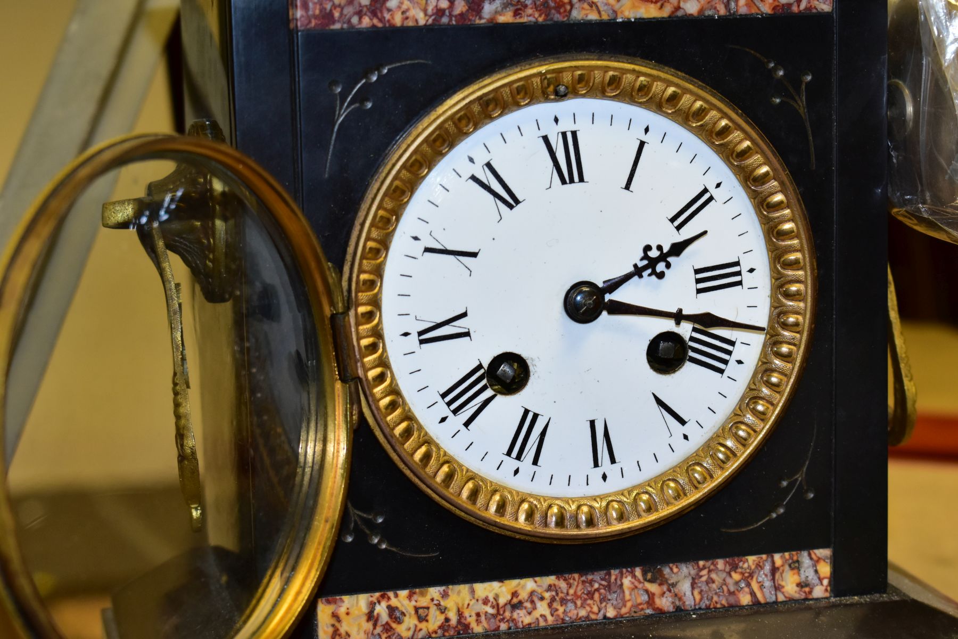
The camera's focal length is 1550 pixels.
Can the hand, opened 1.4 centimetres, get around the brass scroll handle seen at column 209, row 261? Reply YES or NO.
NO
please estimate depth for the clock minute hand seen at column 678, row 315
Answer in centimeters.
The clock minute hand seen at column 678, row 315 sits about 41.3 centimetres away.
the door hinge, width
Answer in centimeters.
About 0.4 centimetres, judging by the image.
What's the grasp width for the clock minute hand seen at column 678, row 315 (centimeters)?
I'd say 0.4 centimetres.
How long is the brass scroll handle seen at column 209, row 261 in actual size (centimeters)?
It's 9.7 centimetres long.
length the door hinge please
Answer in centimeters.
around 1.7 centimetres
